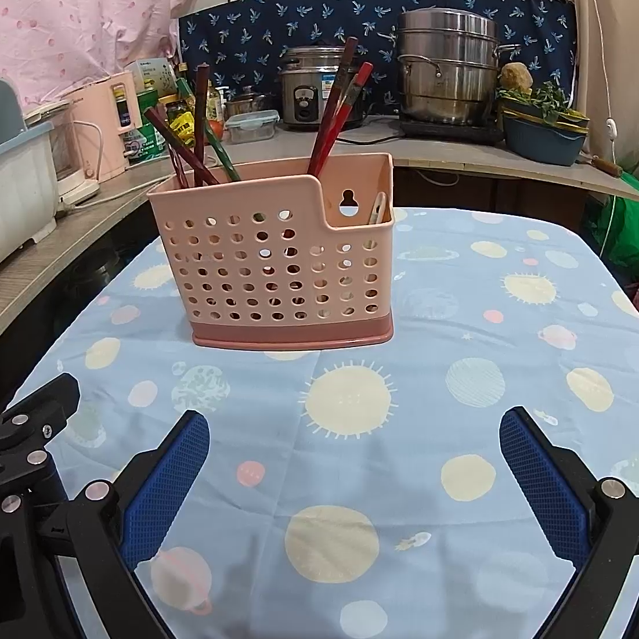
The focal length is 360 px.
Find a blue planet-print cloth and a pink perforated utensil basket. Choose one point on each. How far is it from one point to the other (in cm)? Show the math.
Blue planet-print cloth: pixel (353, 530), depth ≈ 18.1 cm
Pink perforated utensil basket: pixel (273, 263), depth ≈ 25.6 cm
Difference in the image plane ≈ 17.2 cm
Depth difference = 25.6 - 18.1 = 7.5 cm
Total distance = sqrt(difference in the image plane^2 + depth difference^2) = sqrt(17.2^2 + 7.5^2) = 18.8 cm
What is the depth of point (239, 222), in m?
0.235
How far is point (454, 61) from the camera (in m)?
0.696
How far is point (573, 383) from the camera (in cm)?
25.1
